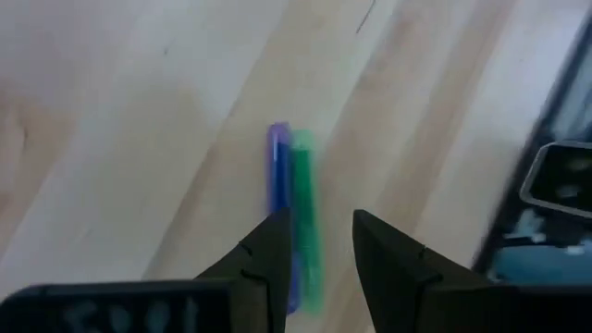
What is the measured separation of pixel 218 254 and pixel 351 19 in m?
0.123

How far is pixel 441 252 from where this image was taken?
0.188 m

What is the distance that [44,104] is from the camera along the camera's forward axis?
0.099 m

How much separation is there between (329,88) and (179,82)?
65 mm

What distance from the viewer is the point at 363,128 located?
0.151 metres

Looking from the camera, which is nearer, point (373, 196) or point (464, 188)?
point (373, 196)

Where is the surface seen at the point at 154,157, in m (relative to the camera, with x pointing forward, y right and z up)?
(0.114, -0.055, 0.004)

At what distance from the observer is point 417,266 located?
65 millimetres

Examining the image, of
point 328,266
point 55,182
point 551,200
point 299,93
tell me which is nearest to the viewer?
point 55,182

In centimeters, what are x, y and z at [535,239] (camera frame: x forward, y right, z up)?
(19.1, 15.3, -4.5)

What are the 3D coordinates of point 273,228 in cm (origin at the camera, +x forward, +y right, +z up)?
(8.6, -0.7, -1.7)

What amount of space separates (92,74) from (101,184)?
0.127 ft

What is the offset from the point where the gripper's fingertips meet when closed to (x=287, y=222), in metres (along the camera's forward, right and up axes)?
(-0.017, -0.014, 0.003)

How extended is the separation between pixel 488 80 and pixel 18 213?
23.7 centimetres

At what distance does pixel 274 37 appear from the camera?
0.126m

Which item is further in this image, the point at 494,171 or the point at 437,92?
the point at 494,171

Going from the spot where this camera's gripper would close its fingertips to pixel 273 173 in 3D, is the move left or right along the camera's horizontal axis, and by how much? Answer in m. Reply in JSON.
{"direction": "left", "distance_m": 0.021}

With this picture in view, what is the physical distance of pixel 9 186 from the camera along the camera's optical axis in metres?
0.098

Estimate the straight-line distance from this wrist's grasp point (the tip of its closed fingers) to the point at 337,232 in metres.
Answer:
0.047

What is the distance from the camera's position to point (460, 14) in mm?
165

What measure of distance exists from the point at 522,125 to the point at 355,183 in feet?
0.450

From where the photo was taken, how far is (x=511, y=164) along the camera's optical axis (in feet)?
0.667

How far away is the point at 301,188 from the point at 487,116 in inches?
5.27

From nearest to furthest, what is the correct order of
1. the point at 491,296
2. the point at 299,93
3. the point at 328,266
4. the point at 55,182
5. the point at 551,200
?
the point at 491,296, the point at 55,182, the point at 299,93, the point at 328,266, the point at 551,200

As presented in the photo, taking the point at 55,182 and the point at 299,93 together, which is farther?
the point at 299,93

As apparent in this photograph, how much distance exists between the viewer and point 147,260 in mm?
119

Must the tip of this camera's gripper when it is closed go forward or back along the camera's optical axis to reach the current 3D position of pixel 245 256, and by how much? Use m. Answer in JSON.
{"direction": "back", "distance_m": 0.040}
